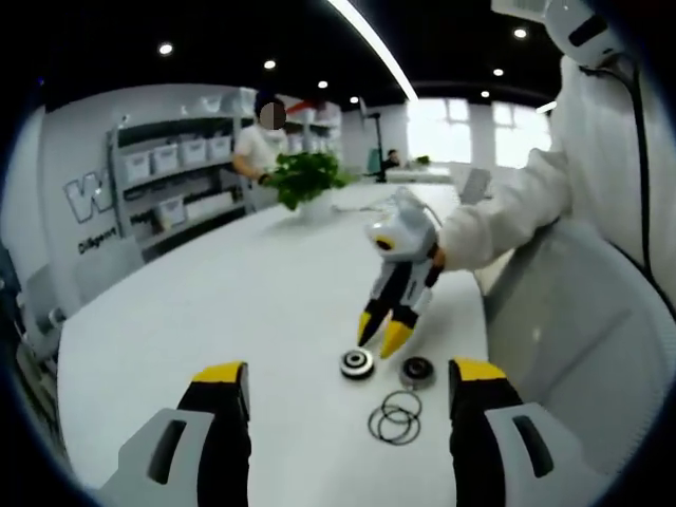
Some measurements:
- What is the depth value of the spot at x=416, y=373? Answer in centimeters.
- ~22.2 cm
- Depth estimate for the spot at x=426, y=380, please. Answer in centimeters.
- ~21.4 cm
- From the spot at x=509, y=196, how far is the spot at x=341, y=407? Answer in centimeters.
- ~37.2 cm
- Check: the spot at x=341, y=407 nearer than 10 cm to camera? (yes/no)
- no
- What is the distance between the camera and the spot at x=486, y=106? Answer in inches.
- ~133.4 in
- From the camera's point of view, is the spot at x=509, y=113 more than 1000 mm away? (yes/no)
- yes
